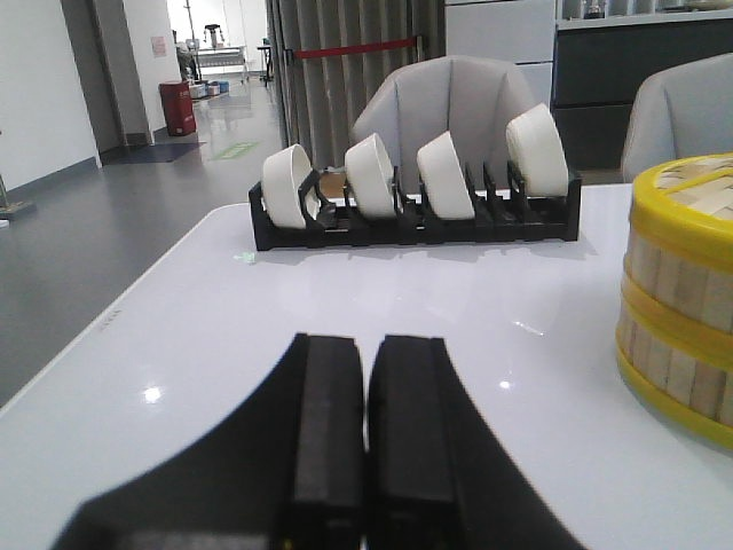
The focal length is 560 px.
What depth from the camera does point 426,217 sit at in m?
0.704

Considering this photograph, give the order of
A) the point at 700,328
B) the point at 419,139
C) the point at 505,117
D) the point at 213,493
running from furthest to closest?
the point at 419,139 > the point at 505,117 > the point at 700,328 > the point at 213,493

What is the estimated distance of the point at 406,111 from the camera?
1.546 meters

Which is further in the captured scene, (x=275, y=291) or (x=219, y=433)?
(x=275, y=291)

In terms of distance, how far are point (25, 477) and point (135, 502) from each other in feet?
1.243

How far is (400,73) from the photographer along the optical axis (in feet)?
5.101

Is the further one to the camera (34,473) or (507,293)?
(507,293)

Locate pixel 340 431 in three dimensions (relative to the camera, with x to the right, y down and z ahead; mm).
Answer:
(-4, 28, 86)

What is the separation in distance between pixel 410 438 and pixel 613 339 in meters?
0.441

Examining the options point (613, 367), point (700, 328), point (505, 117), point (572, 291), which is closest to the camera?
point (700, 328)

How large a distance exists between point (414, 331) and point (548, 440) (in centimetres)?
16.8

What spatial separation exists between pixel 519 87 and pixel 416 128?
0.946 feet

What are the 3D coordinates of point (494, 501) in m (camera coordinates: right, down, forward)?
(0.016, 0.032, 0.073)

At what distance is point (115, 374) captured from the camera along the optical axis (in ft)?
1.564

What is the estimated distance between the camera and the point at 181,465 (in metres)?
0.072

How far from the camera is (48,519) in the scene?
333mm

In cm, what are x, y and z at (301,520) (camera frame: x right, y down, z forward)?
(-0.8, 3.5, 7.3)

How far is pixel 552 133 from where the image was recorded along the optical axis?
651 millimetres

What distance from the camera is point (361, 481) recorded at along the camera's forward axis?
0.077 meters

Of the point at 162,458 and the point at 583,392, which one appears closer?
the point at 162,458

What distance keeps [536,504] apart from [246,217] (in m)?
0.823

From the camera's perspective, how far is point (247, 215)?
2.856 ft

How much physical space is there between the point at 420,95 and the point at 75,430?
4.300ft
